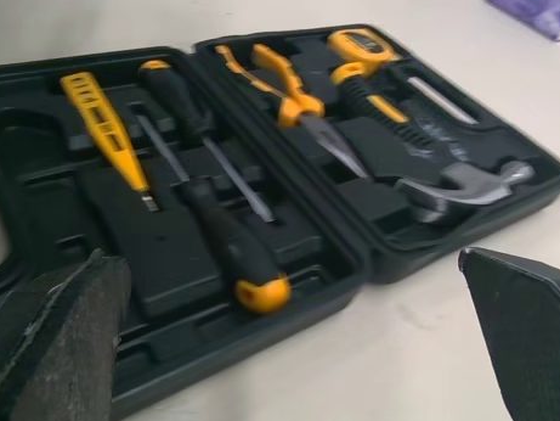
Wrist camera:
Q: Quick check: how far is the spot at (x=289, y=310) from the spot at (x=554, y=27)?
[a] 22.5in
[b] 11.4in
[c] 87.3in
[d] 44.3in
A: a
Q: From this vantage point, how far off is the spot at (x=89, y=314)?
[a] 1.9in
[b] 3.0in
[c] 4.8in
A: b
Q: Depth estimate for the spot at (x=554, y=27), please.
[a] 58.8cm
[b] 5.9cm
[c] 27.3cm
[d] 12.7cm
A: a
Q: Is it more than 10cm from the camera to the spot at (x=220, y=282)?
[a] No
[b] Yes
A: b
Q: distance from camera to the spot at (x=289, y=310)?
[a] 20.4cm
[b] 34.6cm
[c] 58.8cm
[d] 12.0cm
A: a
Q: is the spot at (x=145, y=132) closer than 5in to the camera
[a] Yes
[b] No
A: b
